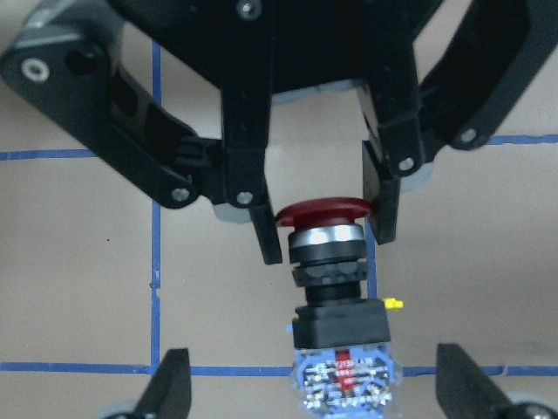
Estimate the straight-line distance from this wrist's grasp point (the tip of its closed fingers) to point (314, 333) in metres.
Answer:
0.04

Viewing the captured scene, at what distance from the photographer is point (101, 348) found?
453 mm

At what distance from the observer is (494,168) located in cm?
43.7

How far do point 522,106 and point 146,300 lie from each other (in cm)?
46.6

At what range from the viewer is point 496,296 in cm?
42.5

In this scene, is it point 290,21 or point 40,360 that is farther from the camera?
point 40,360

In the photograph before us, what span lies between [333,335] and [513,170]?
395 mm

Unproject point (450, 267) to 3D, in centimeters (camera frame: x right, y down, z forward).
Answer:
(18.0, 6.2, 43.2)

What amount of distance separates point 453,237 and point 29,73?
0.42m

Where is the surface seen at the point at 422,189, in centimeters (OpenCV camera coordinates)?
(15.4, -2.1, 44.1)

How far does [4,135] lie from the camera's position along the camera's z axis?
486 mm

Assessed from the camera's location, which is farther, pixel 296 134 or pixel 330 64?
pixel 296 134

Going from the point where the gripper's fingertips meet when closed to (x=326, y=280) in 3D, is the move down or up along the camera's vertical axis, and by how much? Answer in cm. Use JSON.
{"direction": "up", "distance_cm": 3.4}

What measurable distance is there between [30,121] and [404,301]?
481 mm

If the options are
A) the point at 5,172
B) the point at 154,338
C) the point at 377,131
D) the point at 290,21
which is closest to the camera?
the point at 290,21

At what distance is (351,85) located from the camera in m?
0.11

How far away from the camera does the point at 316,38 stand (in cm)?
9.4

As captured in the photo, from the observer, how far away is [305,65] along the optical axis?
0.10 m

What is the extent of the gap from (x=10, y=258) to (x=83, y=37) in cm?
48.0

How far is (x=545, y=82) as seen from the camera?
44.1 cm

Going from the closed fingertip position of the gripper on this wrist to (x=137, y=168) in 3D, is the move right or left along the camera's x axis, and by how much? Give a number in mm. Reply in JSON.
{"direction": "left", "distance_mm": 52}

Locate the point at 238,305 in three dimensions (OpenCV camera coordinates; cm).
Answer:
(-4.7, 10.5, 44.6)

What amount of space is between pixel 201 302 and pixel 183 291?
0.02 metres

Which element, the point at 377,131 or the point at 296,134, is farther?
the point at 296,134

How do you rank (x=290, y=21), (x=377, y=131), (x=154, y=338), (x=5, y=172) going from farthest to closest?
(x=5, y=172) > (x=154, y=338) > (x=377, y=131) > (x=290, y=21)

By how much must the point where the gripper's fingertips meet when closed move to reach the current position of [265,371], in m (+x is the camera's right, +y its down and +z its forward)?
(-0.028, 0.117, 0.277)

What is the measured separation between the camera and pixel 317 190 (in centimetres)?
45.0
